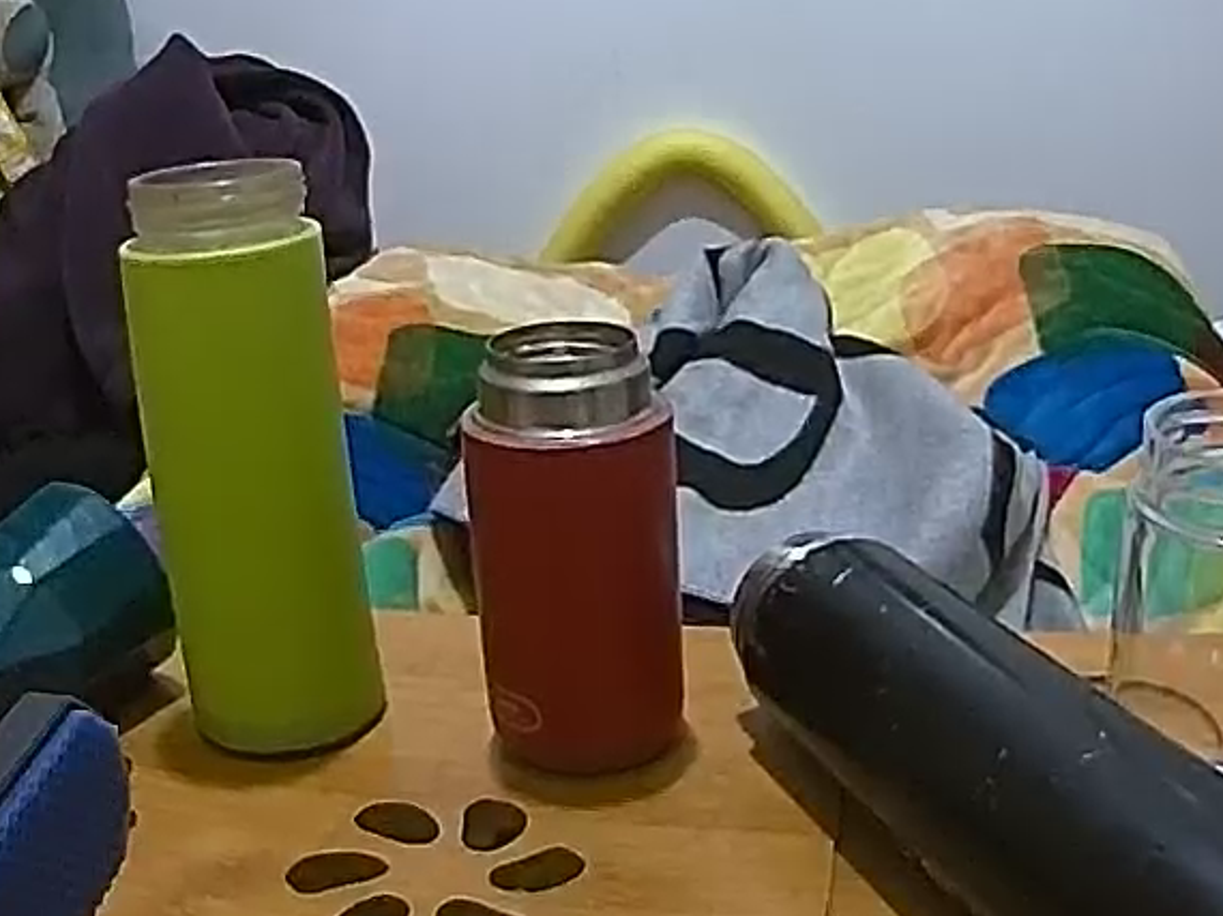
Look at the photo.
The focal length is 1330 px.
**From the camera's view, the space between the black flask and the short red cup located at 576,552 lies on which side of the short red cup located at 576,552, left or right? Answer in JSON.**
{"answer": "right"}

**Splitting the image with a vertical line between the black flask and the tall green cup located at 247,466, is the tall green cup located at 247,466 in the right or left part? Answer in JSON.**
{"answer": "left"}

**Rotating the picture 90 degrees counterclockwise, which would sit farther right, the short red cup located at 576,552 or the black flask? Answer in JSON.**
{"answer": "the black flask"}

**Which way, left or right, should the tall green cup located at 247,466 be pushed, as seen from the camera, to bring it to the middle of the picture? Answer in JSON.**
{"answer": "right"}

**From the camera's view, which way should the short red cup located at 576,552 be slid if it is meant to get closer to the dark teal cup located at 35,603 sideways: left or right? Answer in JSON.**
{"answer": "left"}

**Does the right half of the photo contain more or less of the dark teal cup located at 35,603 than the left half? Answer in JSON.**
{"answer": "less"}

